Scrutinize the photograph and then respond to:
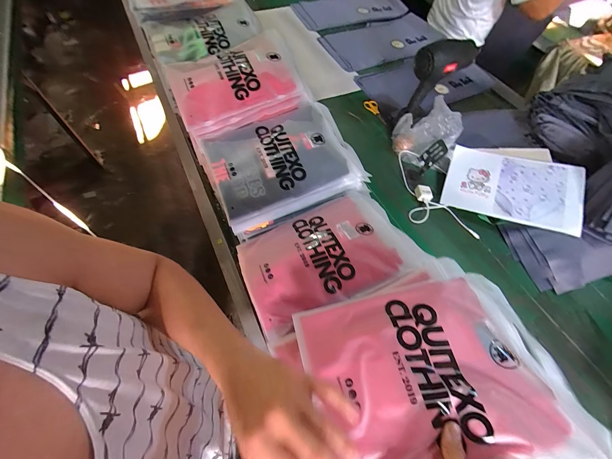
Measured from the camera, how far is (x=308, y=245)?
531 millimetres

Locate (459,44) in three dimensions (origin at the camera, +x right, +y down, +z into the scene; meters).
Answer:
(0.390, -0.468, 0.666)

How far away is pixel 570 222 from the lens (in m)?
0.659

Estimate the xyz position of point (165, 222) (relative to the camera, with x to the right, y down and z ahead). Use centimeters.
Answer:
(-96.7, -5.1, 180.7)

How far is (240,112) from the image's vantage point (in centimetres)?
62.1

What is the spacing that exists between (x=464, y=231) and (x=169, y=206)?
1732mm

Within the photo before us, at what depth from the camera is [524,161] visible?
762mm

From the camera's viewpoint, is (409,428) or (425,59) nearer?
(409,428)

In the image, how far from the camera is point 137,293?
345 millimetres

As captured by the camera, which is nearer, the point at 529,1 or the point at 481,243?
the point at 481,243

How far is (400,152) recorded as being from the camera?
33.08 inches

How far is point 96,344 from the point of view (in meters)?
0.234

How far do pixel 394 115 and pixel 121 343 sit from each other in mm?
970

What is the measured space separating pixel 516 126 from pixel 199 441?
3.842 feet

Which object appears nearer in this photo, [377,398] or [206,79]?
[377,398]

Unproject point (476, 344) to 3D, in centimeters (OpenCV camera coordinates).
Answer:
(23.3, 15.7, 35.8)

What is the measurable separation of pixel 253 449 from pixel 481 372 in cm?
29.6

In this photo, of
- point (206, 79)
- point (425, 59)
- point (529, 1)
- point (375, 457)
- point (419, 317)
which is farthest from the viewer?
point (529, 1)

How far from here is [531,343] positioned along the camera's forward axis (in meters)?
0.387

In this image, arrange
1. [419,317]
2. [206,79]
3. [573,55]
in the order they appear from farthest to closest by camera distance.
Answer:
[573,55], [206,79], [419,317]

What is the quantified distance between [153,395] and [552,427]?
1.497 ft

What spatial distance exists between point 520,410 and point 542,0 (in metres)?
1.431

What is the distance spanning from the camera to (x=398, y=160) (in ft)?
2.767
